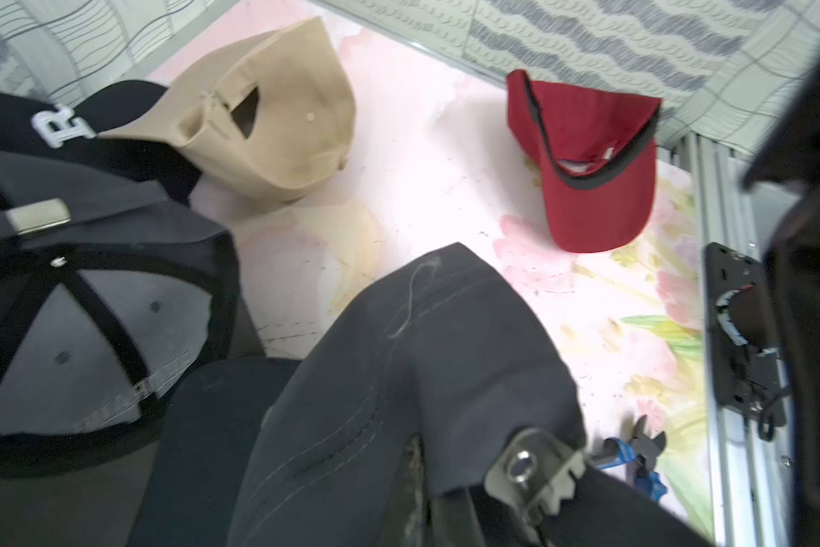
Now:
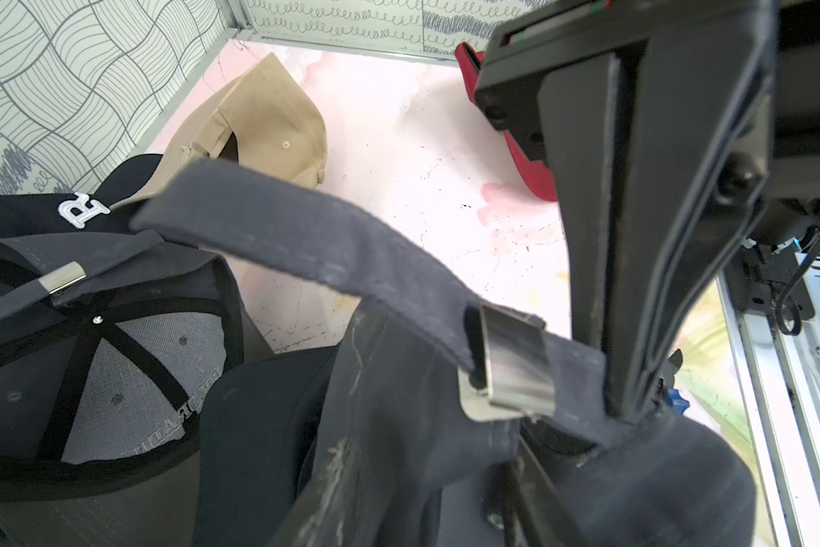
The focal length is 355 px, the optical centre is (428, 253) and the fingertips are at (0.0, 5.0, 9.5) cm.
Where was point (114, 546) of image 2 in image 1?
[30, 542]
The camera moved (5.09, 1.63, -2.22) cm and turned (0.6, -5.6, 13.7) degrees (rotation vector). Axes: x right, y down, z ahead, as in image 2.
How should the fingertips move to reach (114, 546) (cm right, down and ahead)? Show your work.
In image 1: (30, 542)
Lens distortion: small
With the camera's turn undone = (30, 542) rotated by (-0.6, 5.6, -13.7) degrees = (168, 599)
Disparity in x = 168 - 114 = 54 px
Pixels from centre = 168 - 428 = -260 px
Depth = (focal length * move right - pixels from centre * move ahead) / disparity = (355 * 5.09 - (-260) * (-2.22)) / 54 = (1806.95 - 577.2) / 54 = 1229.75 / 54 = 22.8 cm
Right of the camera ≈ -20.2 cm
Down from the camera ≈ 17.7 cm
Offset = (right, down, depth) - fingertips = (-20.2, 17.7, 22.8) - (0.0, 5.0, 9.5) = (-20.2, 12.7, 13.3) cm
If I closed now, would that point be between the fingertips? no
